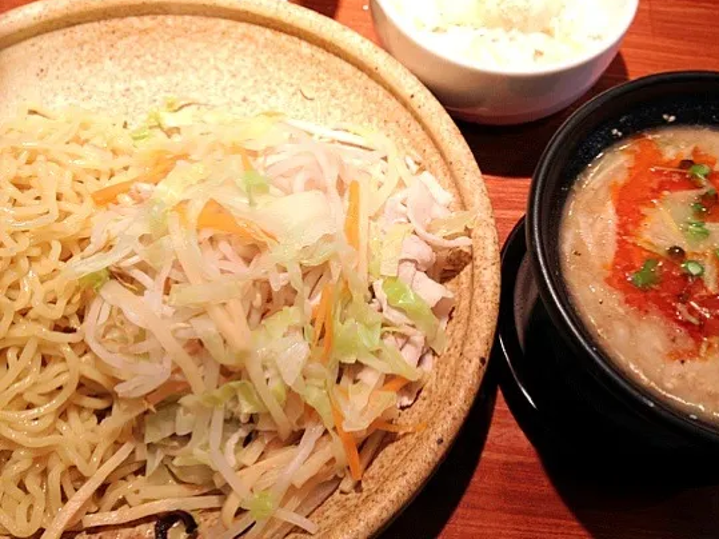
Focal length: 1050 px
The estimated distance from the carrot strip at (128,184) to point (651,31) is 0.258 metres.
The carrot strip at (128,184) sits 0.386 metres from the camera.
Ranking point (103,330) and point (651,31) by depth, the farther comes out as point (651,31).
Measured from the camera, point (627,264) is 0.359 metres away.
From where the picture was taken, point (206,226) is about 0.363 metres away.
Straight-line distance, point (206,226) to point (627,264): 0.146 metres.
